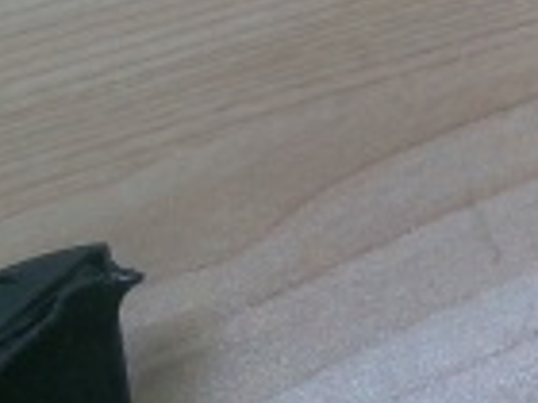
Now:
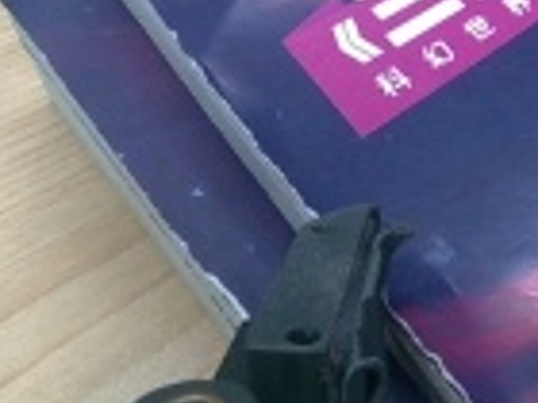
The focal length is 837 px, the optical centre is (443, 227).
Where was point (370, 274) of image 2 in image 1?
on the gripper
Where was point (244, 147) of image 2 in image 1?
out of view
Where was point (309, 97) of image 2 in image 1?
out of view
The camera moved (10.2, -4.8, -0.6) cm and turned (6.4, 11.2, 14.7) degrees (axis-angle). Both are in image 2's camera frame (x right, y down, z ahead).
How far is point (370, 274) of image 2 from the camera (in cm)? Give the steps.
Same point in image 1: it moves with the camera, so can't triangulate
Depth by eye ~ 9.1 cm
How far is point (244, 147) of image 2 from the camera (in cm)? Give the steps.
Same point in image 1: out of view, so can't triangulate
Depth by eye ~ 11.2 cm
